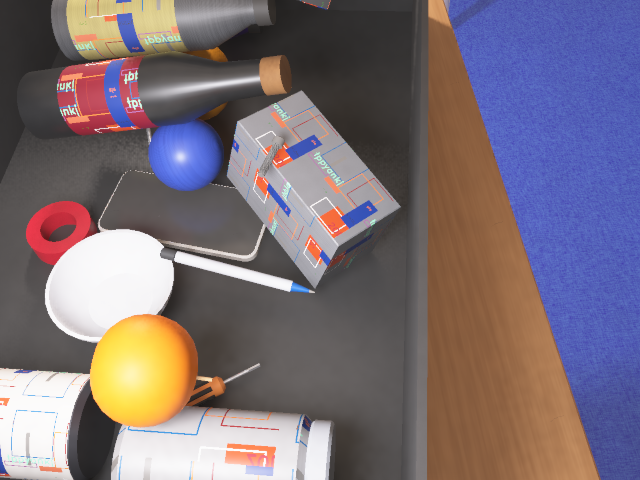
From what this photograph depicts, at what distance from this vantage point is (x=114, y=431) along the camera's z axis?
52.0 centimetres

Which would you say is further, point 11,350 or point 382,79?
point 382,79

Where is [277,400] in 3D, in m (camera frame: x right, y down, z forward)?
(-0.033, 0.123, 0.528)

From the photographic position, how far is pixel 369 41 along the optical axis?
0.75 meters

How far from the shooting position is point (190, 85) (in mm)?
549

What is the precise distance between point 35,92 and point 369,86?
32.1cm

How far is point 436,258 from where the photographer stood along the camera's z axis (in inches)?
23.44

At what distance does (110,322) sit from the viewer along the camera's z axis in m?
0.57

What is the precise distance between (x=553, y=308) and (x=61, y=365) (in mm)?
1026

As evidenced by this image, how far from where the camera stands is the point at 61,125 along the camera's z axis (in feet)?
1.92

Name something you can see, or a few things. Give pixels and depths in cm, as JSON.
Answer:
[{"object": "bowl", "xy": [108, 283], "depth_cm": 58.9}, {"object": "screwdriver", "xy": [213, 388], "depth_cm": 52.1}]

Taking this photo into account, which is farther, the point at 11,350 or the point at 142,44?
the point at 142,44

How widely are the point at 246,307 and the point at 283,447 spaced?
16.4 centimetres

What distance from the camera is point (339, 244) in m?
0.50

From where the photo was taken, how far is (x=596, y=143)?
1562 mm

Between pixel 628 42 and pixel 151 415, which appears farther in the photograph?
pixel 628 42

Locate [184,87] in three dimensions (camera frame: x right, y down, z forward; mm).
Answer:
(-108, -122, 549)

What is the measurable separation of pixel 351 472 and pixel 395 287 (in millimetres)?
157
